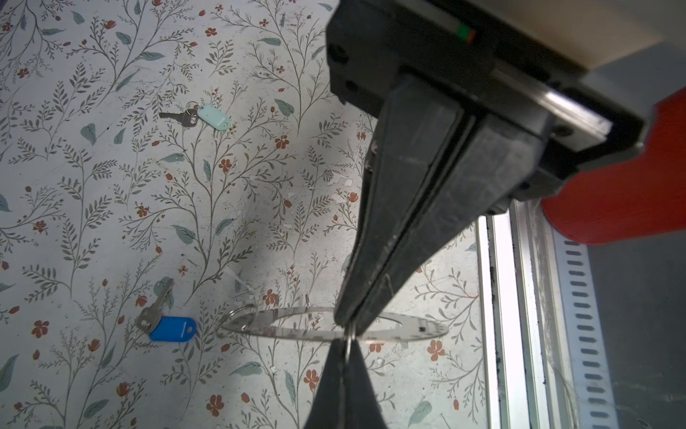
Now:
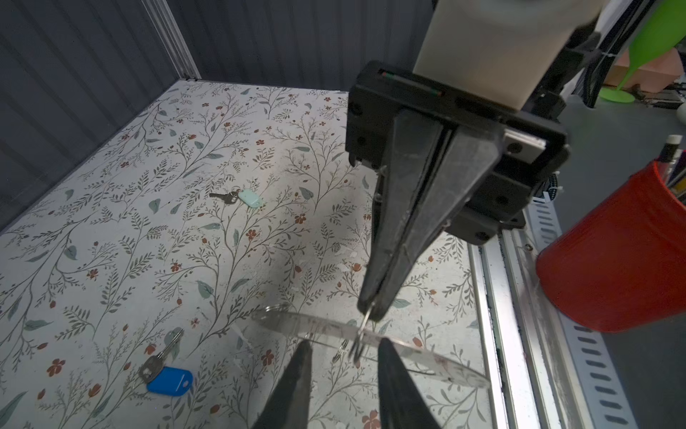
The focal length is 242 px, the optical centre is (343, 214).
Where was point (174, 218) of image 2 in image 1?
[122, 150]
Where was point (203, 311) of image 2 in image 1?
[189, 258]
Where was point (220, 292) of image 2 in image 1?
[204, 236]
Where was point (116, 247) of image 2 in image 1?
[58, 192]
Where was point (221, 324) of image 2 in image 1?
[213, 269]
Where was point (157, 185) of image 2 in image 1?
[82, 103]
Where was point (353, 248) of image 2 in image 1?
[348, 176]
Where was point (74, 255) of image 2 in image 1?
[5, 205]
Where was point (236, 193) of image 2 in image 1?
[194, 111]
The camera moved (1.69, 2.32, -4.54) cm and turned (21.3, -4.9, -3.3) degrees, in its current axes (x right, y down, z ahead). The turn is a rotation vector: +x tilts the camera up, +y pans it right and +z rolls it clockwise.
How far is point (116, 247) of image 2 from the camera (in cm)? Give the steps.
Same point in image 1: (58, 192)
Lens distortion: small
Without the rotation = (58, 192) rotated by (-21.3, 4.9, 3.3) degrees = (96, 267)
Disparity in x = 96 − 116 = -20 px
Pixels from centre = 96 − 343 = -247 px
Depth = (focal length × move right − pixels from centre × move ahead) ÷ disparity = (242 × 1.69 − (-247) × (-4.54)) ÷ (-20) = (408.98 − 1121.38) ÷ (-20) = -712.4 ÷ (-20) = 35.6 cm
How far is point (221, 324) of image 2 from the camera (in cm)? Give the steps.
Same point in image 1: (213, 269)
Lens distortion: small, but non-square pixels can throw off triangulation
Depth by eye ≈ 29.0 cm
